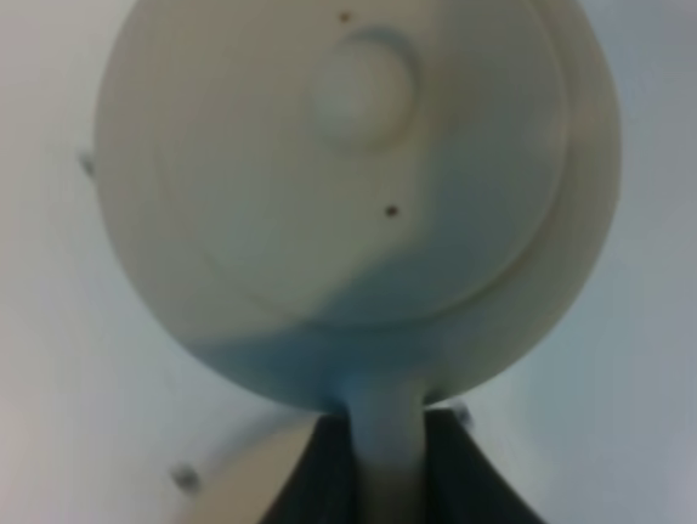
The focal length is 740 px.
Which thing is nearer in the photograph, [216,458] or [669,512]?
[216,458]

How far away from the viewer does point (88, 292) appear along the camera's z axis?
233mm

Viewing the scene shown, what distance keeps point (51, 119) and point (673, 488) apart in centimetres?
25.4

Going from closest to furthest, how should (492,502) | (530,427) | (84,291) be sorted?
(492,502) < (84,291) < (530,427)

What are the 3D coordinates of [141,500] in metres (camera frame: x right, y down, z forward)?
(-0.067, 0.077, 0.242)

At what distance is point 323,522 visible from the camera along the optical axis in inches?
3.36

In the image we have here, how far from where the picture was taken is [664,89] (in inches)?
10.41

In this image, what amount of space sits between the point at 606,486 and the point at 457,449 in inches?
7.91

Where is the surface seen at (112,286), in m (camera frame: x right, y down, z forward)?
(-0.074, 0.008, 0.234)

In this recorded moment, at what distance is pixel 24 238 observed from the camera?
228mm

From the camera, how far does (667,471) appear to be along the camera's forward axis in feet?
0.918

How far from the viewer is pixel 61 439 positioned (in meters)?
0.236

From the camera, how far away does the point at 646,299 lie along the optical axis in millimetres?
271

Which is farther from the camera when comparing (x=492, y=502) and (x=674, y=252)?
(x=674, y=252)

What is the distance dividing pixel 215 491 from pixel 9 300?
0.293 ft

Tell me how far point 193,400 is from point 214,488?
30mm

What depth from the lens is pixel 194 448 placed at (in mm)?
244

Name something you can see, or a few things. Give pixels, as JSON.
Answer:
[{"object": "brown teapot", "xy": [351, 174]}]
